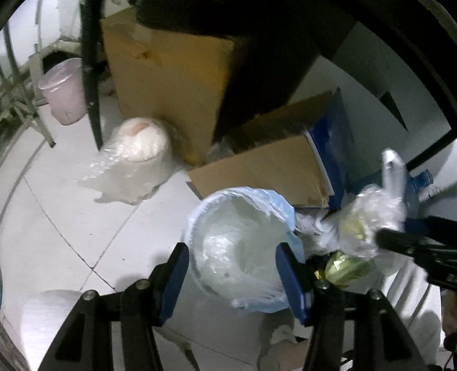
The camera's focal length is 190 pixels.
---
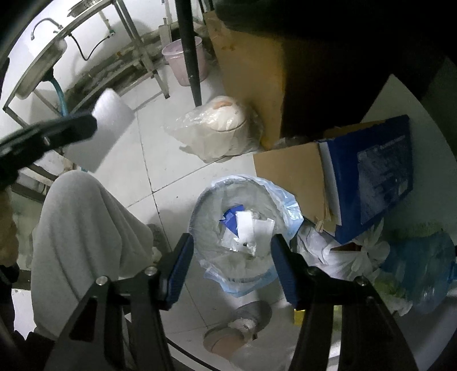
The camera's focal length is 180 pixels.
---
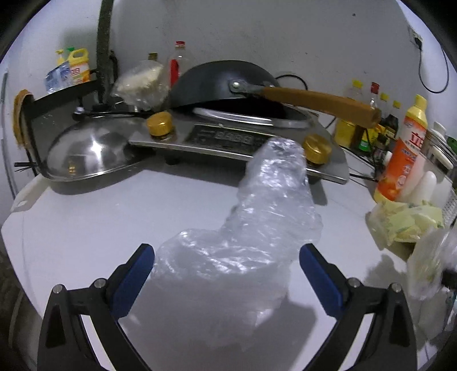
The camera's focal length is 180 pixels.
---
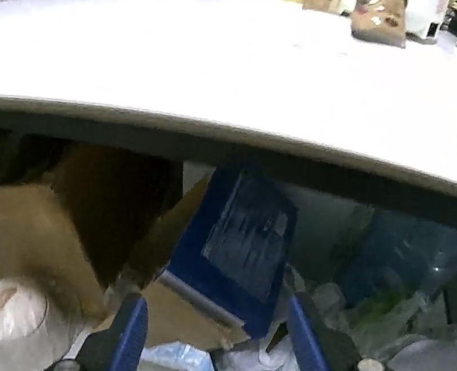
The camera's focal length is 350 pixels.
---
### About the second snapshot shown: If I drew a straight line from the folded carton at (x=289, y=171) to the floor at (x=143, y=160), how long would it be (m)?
0.699 m

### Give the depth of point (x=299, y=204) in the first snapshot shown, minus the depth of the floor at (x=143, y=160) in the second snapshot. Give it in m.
-0.394 m

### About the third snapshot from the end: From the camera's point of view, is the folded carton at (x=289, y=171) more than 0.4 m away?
nope

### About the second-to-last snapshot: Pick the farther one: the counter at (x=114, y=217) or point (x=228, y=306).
the counter at (x=114, y=217)

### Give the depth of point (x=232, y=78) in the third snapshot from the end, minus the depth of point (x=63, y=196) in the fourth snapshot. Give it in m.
0.082 m

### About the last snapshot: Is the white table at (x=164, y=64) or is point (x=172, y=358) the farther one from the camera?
point (x=172, y=358)

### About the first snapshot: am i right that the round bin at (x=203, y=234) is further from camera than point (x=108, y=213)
nope

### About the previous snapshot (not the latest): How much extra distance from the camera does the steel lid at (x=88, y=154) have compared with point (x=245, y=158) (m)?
0.039 m

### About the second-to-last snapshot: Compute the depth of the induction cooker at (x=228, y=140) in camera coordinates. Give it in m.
0.224 m

